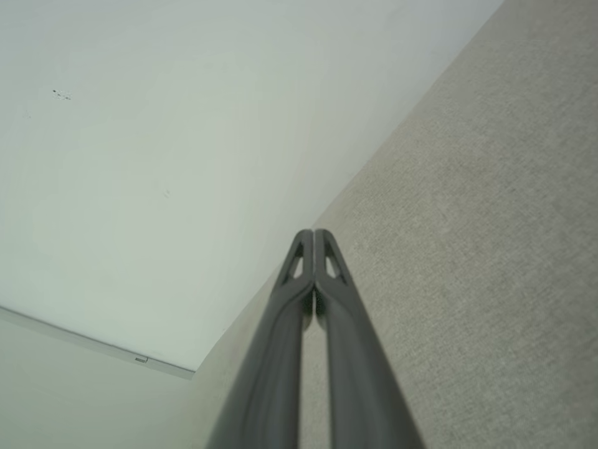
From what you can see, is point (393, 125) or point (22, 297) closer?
point (393, 125)

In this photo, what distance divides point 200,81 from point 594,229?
0.600m

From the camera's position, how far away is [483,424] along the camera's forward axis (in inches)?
5.89

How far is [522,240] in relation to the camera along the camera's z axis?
173 mm

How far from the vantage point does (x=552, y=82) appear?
20.6 cm

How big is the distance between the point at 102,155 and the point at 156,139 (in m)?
0.131

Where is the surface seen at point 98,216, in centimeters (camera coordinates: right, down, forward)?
(-47.4, -2.0, 73.1)

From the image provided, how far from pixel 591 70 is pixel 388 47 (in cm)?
40.4

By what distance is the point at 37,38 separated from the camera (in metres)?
0.540

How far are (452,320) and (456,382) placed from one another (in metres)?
0.036

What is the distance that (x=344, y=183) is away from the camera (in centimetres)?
66.0

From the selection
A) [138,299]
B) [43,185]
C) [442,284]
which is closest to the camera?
[442,284]

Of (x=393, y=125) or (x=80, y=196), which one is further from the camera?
(x=80, y=196)

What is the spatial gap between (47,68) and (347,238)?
0.646 metres

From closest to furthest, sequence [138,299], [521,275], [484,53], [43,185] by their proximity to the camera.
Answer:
[521,275] → [484,53] → [43,185] → [138,299]

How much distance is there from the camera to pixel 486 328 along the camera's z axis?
0.168 metres

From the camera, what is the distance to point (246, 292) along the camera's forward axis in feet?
2.772

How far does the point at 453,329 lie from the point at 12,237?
3.352 feet

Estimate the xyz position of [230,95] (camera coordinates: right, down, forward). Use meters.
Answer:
(-0.128, -0.245, 0.578)

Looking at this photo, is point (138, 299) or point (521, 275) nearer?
point (521, 275)

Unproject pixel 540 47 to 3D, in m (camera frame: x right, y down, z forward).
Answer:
(0.200, -0.147, 0.236)

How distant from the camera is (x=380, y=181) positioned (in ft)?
1.187

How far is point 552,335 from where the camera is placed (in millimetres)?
141
